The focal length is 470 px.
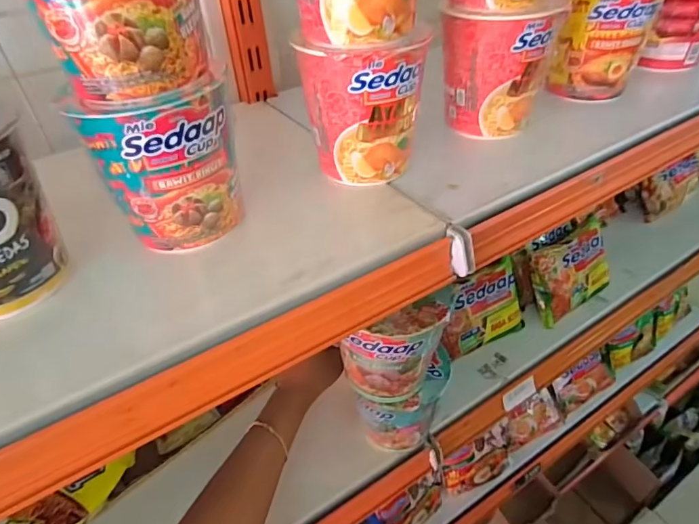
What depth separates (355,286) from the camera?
0.32 metres

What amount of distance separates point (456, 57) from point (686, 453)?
72.43 inches

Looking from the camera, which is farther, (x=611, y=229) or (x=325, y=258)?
(x=611, y=229)

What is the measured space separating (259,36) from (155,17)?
0.32 metres

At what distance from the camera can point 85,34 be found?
242mm

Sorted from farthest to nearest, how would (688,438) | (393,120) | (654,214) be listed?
(688,438) → (654,214) → (393,120)

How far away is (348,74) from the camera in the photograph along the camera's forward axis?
0.33 metres

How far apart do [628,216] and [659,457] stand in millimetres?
1188

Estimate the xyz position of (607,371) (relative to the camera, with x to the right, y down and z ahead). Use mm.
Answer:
(538, 228, 982)

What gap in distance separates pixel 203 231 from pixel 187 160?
0.06 meters

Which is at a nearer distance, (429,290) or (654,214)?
(429,290)

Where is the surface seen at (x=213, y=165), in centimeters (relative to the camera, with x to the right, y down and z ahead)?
(-9.1, -6.4, 31.1)

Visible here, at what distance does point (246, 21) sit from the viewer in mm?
520

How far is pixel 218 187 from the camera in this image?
1.056ft

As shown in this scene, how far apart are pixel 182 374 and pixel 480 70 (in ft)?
1.11

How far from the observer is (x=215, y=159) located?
0.31 meters

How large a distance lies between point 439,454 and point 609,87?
442mm

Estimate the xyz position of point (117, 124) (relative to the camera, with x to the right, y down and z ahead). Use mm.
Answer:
(-132, -78, 265)

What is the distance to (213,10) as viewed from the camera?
0.52 meters

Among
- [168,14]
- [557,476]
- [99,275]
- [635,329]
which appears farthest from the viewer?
[557,476]

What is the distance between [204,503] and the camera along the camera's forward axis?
1.259 ft

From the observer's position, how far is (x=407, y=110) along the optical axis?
0.36 metres

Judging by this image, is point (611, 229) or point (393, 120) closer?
point (393, 120)
